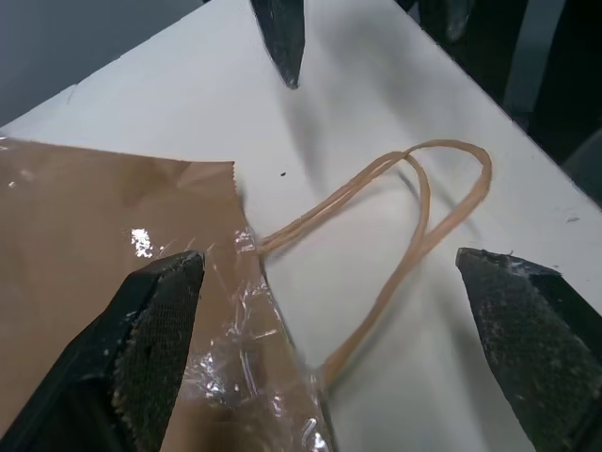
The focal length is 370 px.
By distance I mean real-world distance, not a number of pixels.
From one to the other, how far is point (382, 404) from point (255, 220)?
106 millimetres

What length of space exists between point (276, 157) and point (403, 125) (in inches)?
2.91

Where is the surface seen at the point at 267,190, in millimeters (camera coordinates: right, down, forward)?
(-18, -20, 205)

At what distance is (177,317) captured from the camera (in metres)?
0.082

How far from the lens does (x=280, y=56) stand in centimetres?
14.4

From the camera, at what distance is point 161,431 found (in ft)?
0.227

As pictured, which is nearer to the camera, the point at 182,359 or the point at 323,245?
the point at 182,359

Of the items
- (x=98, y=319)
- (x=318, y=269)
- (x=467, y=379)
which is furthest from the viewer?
(x=318, y=269)

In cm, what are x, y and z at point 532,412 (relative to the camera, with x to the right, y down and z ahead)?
(4.3, 3.4, 6.8)

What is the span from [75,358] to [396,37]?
0.839ft

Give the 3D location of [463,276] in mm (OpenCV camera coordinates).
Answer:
(42, 13, 96)

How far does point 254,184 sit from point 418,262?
0.346ft

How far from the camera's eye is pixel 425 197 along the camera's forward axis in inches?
6.37

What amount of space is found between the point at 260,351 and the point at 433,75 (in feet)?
0.574

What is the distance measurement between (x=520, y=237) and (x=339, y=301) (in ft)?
0.239

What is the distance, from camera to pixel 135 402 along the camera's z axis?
6.3cm

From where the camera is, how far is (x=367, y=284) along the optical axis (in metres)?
0.148

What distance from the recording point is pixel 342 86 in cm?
23.6

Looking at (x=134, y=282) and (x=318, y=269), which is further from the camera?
(x=318, y=269)

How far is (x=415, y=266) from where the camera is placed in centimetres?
14.5

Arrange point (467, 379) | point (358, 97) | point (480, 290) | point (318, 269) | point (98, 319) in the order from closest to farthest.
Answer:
point (98, 319), point (480, 290), point (467, 379), point (318, 269), point (358, 97)

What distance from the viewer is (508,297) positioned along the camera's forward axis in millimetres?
78

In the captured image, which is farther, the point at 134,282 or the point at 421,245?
the point at 421,245
